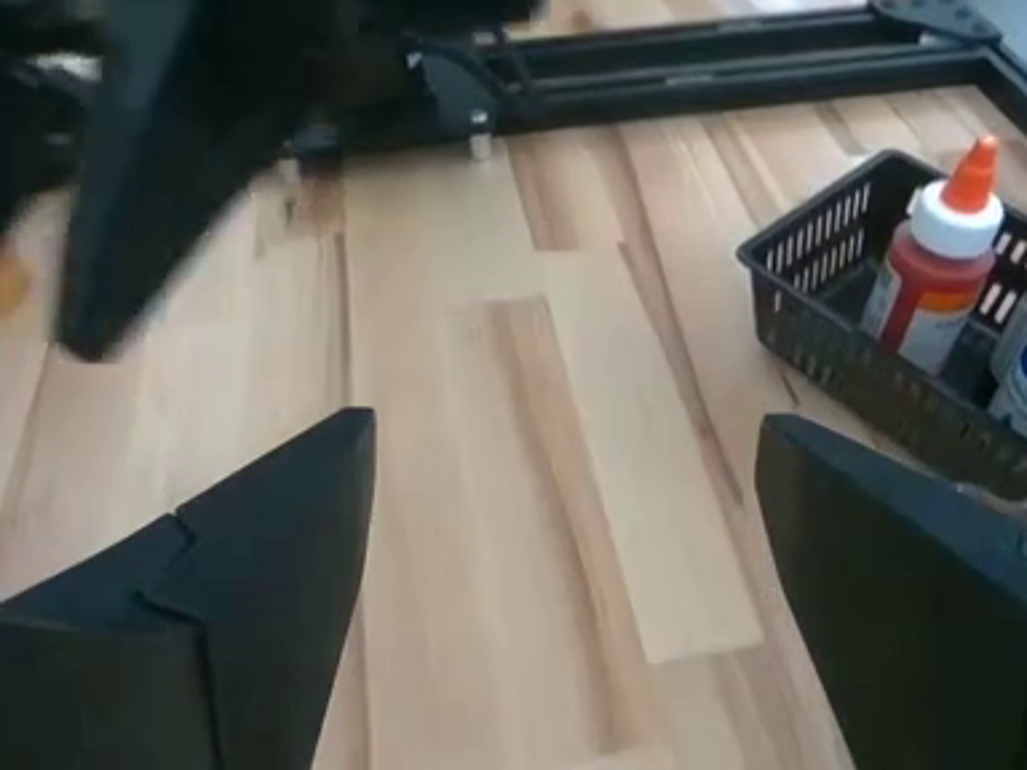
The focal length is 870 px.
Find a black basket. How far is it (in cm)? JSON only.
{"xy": [814, 258], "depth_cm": 38.6}
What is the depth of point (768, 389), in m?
0.366
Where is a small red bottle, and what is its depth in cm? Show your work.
Location: (940, 260)
Edge pixels: (895, 352), (995, 142)
Span in pixels = sqrt((995 - 895)^2 + (352 - 142)^2) = 233 px
Actual span ≈ 8.5 cm
Depth = focal length * actual span / span in pixels = 870 * 8.5 / 233 = 31.7 cm
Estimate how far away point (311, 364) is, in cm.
38.2
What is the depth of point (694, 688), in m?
0.281
